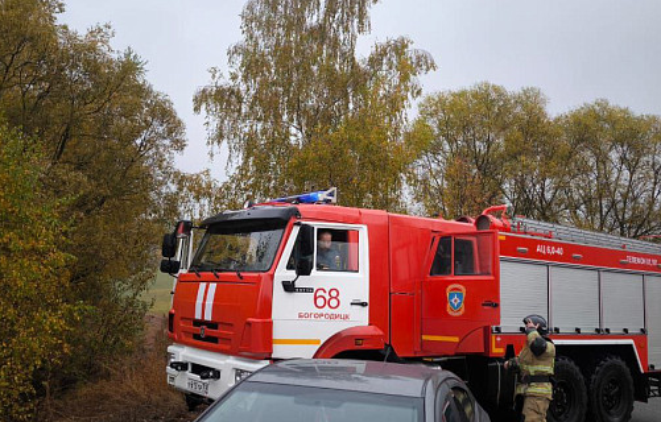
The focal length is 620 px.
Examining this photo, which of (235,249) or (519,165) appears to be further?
(519,165)

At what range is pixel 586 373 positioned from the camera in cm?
912

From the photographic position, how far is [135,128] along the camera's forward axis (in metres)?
17.2

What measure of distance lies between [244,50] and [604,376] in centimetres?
1399

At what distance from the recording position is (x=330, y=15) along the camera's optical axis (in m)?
19.2

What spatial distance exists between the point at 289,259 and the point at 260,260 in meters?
0.34

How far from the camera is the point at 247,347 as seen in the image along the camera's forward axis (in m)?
6.67

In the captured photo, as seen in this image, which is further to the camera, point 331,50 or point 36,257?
point 331,50

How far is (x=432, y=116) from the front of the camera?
96.3ft

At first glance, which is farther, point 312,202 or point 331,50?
point 331,50

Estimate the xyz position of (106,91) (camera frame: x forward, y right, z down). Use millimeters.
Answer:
(16413, -5879, -3139)

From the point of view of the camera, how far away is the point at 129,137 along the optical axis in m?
17.2

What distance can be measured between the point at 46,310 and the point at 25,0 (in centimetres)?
892

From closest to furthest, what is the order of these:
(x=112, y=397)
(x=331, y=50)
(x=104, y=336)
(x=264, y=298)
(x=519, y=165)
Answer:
1. (x=264, y=298)
2. (x=112, y=397)
3. (x=104, y=336)
4. (x=331, y=50)
5. (x=519, y=165)

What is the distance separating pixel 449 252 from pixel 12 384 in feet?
22.2

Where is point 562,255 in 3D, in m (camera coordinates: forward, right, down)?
(8.79, 3.31, 0.63)

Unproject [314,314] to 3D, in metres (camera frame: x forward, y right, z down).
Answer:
(7.01, -0.17, 1.16)

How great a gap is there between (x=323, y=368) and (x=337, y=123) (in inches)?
555

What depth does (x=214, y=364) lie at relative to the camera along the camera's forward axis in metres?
6.97

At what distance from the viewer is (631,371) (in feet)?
32.2

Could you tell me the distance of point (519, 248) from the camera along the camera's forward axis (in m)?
8.14

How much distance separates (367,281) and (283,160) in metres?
9.22

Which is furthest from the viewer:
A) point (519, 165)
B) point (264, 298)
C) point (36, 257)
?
point (519, 165)
